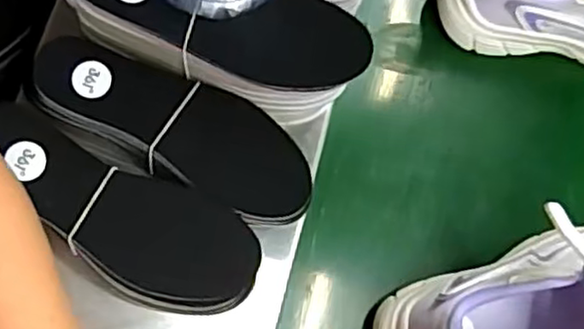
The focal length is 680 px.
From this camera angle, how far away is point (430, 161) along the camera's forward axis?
22.81 inches

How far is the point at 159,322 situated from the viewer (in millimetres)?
476

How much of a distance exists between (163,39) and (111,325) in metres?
0.201

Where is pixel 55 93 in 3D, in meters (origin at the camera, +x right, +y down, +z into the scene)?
(-0.165, -0.050, 0.461)

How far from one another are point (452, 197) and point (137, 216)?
0.265 meters

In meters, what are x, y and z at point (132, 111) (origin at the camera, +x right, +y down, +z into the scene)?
(-0.111, -0.037, 0.463)

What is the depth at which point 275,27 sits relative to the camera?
1.536 ft

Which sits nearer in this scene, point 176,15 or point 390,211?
point 176,15

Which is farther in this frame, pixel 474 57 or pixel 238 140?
pixel 474 57

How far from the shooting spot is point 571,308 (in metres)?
0.511

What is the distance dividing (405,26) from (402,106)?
0.241 ft

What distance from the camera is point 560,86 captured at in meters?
0.624

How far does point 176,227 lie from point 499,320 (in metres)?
0.252

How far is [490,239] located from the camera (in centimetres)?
56.3

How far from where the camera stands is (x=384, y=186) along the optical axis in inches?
22.62

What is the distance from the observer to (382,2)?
0.602 meters

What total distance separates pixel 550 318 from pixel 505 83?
0.207 meters

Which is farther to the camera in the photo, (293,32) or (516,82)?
(516,82)

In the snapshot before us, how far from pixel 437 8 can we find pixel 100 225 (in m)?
0.354

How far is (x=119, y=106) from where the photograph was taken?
462 millimetres

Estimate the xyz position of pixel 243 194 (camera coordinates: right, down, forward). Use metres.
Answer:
(-0.034, 0.021, 0.466)
